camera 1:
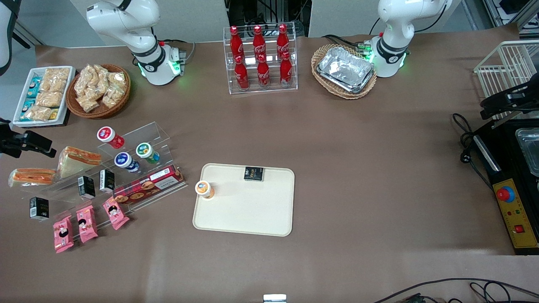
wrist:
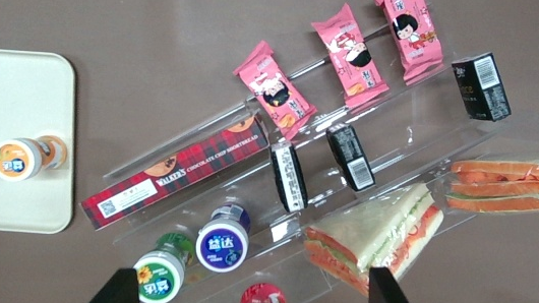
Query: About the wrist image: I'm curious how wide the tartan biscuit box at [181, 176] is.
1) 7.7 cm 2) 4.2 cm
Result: 2) 4.2 cm
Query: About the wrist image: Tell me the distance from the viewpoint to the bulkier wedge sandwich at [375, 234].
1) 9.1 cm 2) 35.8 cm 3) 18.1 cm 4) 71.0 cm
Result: 2) 35.8 cm
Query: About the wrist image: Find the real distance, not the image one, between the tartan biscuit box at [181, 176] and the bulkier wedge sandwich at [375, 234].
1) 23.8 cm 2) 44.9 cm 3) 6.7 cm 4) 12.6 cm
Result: 1) 23.8 cm
